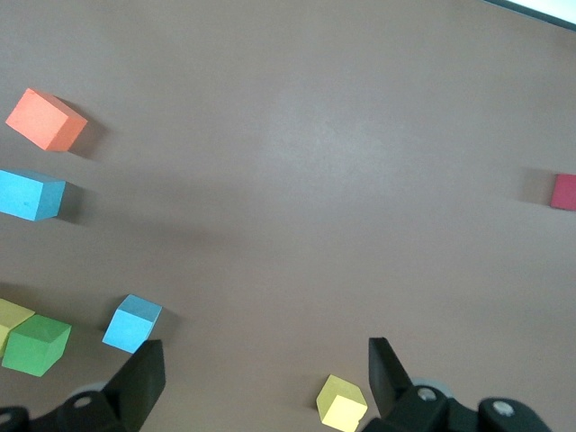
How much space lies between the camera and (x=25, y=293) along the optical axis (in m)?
0.57

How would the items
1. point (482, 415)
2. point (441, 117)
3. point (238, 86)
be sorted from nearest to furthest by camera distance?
point (482, 415) → point (238, 86) → point (441, 117)

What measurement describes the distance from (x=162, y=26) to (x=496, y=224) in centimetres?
65.0

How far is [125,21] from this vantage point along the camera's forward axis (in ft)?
1.71

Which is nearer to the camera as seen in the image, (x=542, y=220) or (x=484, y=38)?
(x=484, y=38)

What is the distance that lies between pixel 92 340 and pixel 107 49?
0.48m

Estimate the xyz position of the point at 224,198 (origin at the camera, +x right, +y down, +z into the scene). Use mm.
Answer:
(-108, -31, 576)

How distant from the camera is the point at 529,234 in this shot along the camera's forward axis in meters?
0.63

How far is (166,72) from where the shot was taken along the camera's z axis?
0.54 meters

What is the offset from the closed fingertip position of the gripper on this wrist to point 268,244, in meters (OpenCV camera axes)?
(-0.026, -0.014, 0.431)

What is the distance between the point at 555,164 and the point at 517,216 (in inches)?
4.40

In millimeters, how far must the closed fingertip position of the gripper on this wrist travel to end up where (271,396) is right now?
551

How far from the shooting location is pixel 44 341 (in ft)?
1.74

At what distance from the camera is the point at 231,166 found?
56.9cm

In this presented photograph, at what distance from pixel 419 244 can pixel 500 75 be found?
0.32m

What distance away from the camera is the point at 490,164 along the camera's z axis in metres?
0.60

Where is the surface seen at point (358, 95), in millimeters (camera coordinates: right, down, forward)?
(112, -199, 569)

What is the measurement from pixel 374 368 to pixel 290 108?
0.48 metres

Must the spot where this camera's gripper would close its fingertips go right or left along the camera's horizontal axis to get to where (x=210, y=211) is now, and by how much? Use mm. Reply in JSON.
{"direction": "left", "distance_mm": 122}

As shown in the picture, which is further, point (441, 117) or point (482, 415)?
point (441, 117)

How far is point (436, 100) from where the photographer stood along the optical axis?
1.905ft

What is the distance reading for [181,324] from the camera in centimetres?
60.5

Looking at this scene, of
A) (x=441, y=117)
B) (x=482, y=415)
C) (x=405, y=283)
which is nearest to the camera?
(x=482, y=415)

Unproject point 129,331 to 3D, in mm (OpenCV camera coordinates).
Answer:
(-250, 178, 539)

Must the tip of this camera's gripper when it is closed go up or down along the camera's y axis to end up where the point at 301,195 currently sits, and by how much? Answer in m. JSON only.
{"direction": "up", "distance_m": 0.096}

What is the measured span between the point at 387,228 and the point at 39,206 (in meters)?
0.55
